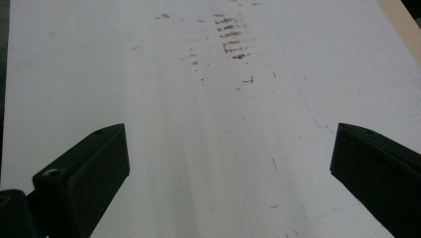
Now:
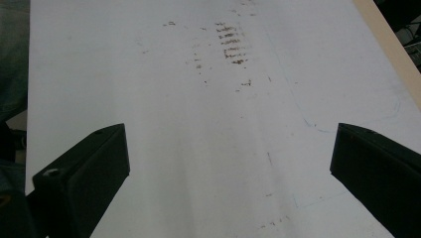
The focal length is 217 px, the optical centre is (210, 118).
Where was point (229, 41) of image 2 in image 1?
[229, 34]
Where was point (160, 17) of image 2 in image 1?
[152, 9]
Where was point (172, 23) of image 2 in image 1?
[165, 15]
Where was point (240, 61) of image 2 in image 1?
[242, 56]
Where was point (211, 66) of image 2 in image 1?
[209, 63]
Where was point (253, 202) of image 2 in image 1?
[256, 215]
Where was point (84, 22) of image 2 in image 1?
[69, 17]
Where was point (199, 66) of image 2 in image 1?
[195, 63]
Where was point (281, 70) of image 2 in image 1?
[287, 65]
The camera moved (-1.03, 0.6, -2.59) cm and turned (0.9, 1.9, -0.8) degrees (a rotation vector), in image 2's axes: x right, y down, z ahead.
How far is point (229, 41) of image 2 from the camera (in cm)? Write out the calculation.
Same point in image 1: (229, 34)
Lens distortion: small
Without the rotation = (229, 34) rotated by (-0.9, -1.9, 0.8) degrees = (223, 38)
Parallax in x = 223 − 229 = -6 px, too small to triangulate
Estimated depth ≈ 29.8 cm
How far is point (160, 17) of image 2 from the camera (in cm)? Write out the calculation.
Same point in image 1: (152, 9)
Lens distortion: small
Without the rotation = (152, 9) rotated by (-0.9, -1.9, 0.8) degrees = (146, 11)
Parallax in x = 146 − 160 = -14 px
Pixels from centre = 146 − 210 = -64 px
Depth = (focal length × move right − pixels from centre × move ahead) ÷ parallax = (217 × (-1.03) − (-64) × (-2.59)) ÷ (-14) = (-223.51 − 165.76) ÷ (-14) = -389.27 ÷ (-14) = 27.8 cm
